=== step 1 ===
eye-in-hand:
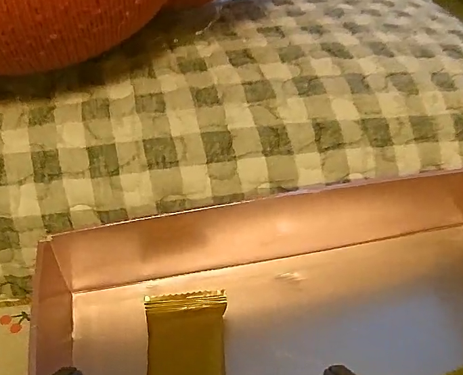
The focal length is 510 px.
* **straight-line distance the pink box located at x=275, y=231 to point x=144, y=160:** 8 cm
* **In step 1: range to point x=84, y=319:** 25 cm
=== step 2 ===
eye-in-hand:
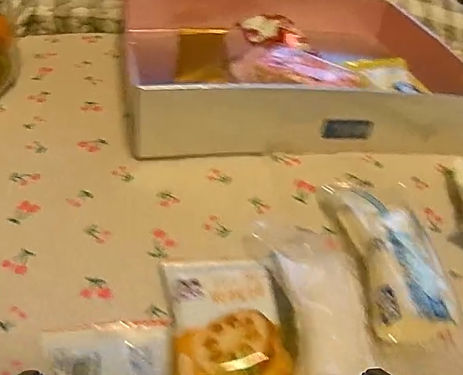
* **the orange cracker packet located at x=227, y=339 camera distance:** 19 cm
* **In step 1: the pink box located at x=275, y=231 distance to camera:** 27 cm
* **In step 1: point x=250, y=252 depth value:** 27 cm
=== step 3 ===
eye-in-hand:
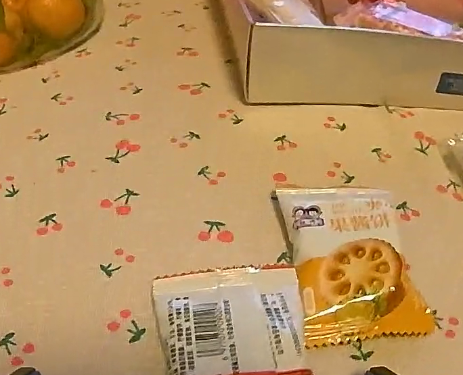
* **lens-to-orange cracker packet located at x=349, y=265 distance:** 17 cm
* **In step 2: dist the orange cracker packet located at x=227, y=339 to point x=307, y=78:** 20 cm
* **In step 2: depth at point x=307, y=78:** 33 cm
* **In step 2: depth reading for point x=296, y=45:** 39 cm
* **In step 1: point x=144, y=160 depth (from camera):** 26 cm
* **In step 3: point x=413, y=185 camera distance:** 23 cm
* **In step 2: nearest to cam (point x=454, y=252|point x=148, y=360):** point x=148, y=360
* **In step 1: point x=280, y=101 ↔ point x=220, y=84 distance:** 4 cm
